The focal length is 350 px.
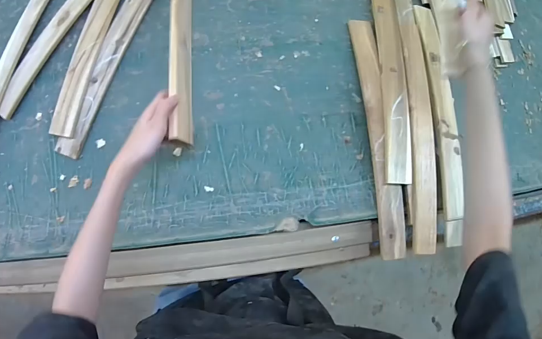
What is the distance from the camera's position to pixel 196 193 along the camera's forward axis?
0.512m

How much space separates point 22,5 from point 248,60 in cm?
45.4

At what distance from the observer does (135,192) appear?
1.645ft

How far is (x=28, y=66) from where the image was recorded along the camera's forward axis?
46.9 cm

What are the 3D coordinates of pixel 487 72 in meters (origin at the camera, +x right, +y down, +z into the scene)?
(0.250, -0.116, 0.332)

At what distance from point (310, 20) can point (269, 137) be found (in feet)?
0.758

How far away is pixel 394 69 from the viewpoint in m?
0.555

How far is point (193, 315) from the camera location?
0.316 m

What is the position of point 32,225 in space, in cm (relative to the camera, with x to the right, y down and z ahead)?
(-37.7, 8.2, 45.2)

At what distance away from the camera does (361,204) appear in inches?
21.35

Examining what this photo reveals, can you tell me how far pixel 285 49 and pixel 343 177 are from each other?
0.765 ft

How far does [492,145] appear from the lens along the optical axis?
324 mm

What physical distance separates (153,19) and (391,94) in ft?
1.365

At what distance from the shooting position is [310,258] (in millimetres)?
552

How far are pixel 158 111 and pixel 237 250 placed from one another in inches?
9.72

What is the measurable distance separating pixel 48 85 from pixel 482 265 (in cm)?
65.6

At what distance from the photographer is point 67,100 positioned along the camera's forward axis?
1.562 feet

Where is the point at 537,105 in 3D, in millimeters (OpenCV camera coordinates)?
(686, -181, 682)
